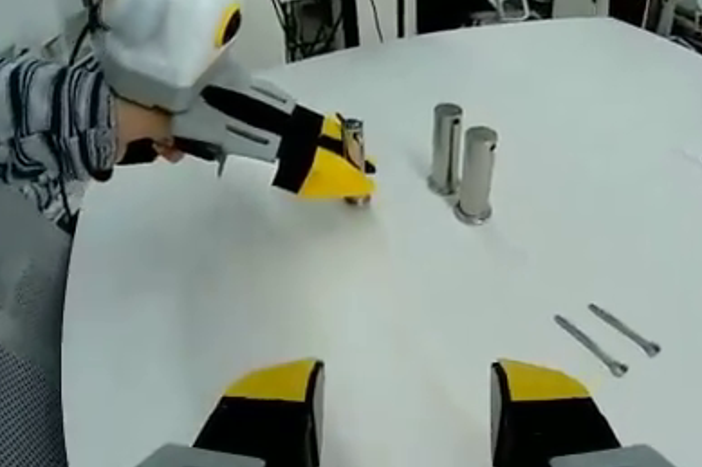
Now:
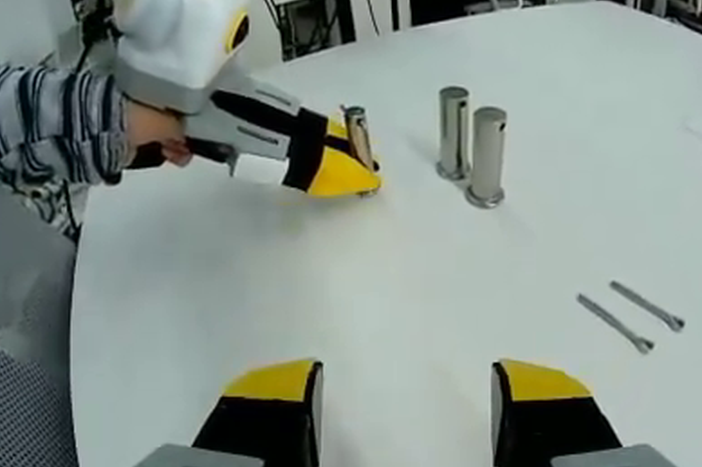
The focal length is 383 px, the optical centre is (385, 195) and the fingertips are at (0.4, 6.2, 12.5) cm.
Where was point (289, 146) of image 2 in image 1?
[280, 147]
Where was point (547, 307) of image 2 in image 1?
[530, 324]
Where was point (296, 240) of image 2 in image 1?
[286, 244]
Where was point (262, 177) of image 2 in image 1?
[251, 179]
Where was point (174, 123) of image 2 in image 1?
[162, 121]
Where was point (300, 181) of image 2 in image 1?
[290, 182]
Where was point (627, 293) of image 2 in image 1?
[605, 316]
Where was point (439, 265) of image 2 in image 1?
[425, 279]
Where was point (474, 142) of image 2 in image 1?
[465, 160]
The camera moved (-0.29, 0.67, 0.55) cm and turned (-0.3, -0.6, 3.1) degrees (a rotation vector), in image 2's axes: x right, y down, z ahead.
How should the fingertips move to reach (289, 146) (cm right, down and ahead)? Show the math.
Same point in image 1: (280, 147)
Lens distortion: small
Without the rotation = (280, 147) rotated by (0.3, 0.6, -3.1) degrees = (282, 151)
Parallax in x = 282 - 289 = -7 px, too small to triangulate
Depth ≈ 22.5 cm
Right of the camera ≈ -5.8 cm
Down from the camera ≈ -3.0 cm
Offset = (right, down, depth) - fingertips = (-5.8, -3.0, 22.5) - (0.4, 6.2, 12.5) = (-6.2, -9.2, 10.0) cm
Between the fingers? no
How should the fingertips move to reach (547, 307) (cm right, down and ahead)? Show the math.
Same point in image 1: (530, 324)
Lens distortion: too large to triangulate
Depth ≈ 18.4 cm
Right of the camera ≈ 8.6 cm
Down from the camera ≈ 5.9 cm
Offset = (right, down, depth) - fingertips = (8.6, 5.9, 18.4) - (0.4, 6.2, 12.5) = (8.2, -0.3, 5.9) cm
Between the fingers? no
